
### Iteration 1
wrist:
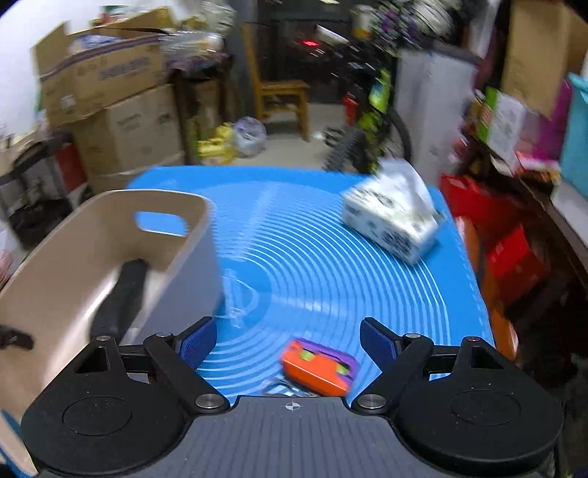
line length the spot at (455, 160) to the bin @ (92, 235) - 1.340 m
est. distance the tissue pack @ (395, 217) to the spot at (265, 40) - 2.733 m
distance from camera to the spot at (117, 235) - 0.322 m

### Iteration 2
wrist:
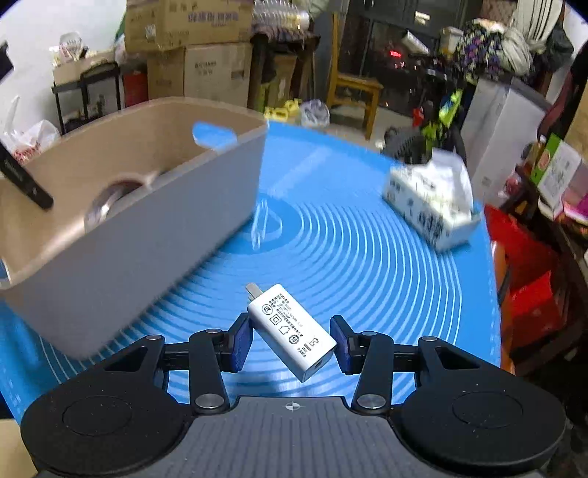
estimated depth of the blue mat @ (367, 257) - 0.309 m
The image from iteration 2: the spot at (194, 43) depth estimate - 0.703 m
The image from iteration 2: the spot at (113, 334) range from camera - 0.185 m
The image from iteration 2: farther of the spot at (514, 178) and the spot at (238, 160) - the spot at (514, 178)
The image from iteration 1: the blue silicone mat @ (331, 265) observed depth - 0.358 m
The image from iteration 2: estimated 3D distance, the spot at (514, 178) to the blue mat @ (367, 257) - 1.135 m
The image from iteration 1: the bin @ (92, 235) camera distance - 0.293 m
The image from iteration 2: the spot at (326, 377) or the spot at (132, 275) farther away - the spot at (326, 377)
